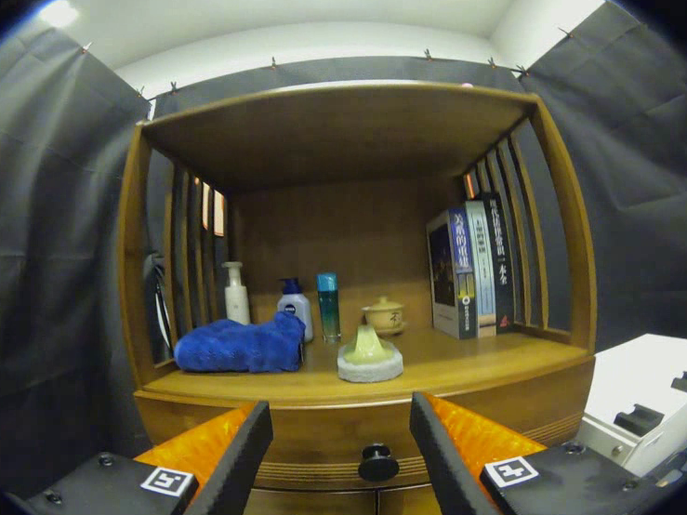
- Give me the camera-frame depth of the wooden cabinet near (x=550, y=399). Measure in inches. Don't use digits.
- ten inches
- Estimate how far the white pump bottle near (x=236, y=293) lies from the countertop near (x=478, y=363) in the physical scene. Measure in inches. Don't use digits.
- seventeen inches
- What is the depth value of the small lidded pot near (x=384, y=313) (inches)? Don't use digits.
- twenty-one inches
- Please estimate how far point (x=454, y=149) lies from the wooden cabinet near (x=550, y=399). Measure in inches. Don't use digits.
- eighteen inches
